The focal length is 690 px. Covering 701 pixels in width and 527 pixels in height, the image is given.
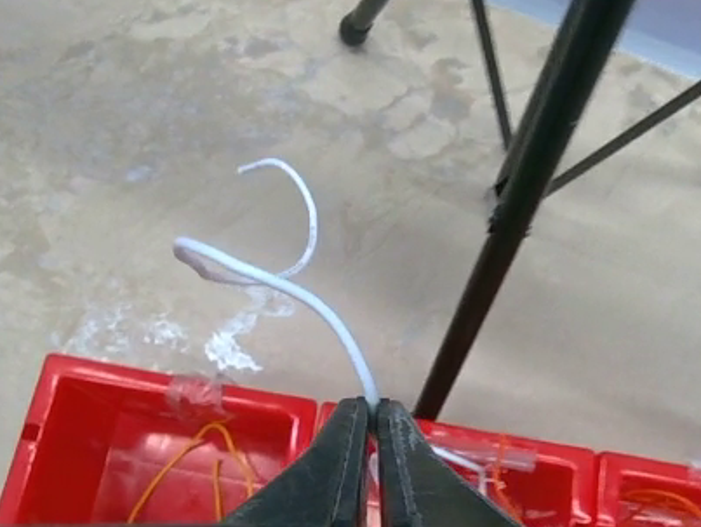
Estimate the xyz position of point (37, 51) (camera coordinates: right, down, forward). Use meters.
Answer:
(-0.197, -0.133, 0.452)

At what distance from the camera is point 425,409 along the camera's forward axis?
323mm

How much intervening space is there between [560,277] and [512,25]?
17.9 cm

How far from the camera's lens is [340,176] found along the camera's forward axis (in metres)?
0.420

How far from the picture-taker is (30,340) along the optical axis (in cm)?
38.0

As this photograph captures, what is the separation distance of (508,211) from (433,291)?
157 mm

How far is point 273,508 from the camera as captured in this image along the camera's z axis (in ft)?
0.272

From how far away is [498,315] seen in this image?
0.387 m

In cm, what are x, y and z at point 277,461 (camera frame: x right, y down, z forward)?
(-3.8, 10.3, 34.8)

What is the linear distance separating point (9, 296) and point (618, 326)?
1.132 feet

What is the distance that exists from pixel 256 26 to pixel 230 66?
1.35 inches

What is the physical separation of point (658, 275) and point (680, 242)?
1.07 inches

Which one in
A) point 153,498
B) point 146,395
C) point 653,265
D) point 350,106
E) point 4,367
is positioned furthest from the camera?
point 350,106

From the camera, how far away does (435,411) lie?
0.324 m

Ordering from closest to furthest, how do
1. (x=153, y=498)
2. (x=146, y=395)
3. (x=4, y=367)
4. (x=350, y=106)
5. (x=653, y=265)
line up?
(x=146, y=395), (x=153, y=498), (x=4, y=367), (x=653, y=265), (x=350, y=106)

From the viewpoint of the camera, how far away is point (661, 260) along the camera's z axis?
0.400 metres

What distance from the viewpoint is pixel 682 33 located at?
1.498 feet

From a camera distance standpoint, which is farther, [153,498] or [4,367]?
[4,367]

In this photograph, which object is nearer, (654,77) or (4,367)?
(4,367)

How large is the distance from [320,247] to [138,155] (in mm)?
125

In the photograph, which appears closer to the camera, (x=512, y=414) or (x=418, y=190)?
(x=512, y=414)

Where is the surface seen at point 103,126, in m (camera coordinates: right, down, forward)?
(-0.150, -0.083, 0.432)

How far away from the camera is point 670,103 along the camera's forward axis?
0.311 metres
